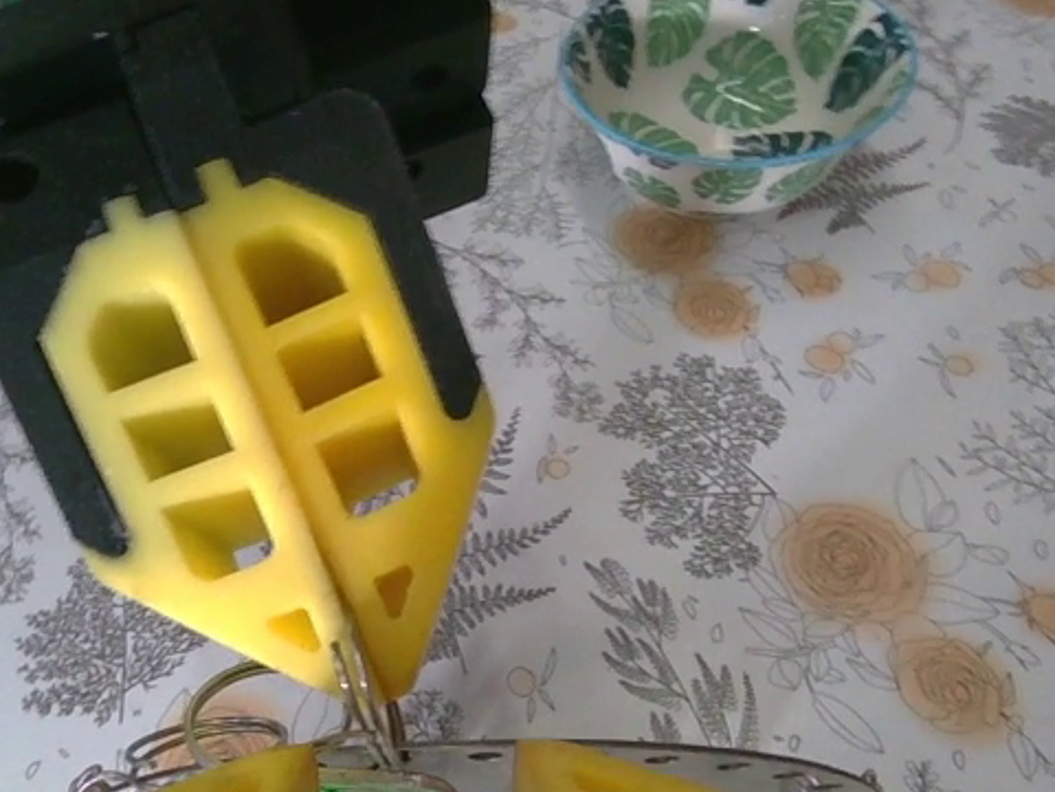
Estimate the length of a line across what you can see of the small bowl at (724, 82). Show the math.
Actual span ≈ 11.5 cm
Opposite edges: (563, 89), (911, 89)
Apparent span = 911 − 563 = 348 px
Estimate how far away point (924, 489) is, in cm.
26.3
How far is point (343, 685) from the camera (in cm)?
10.2
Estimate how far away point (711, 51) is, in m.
0.353
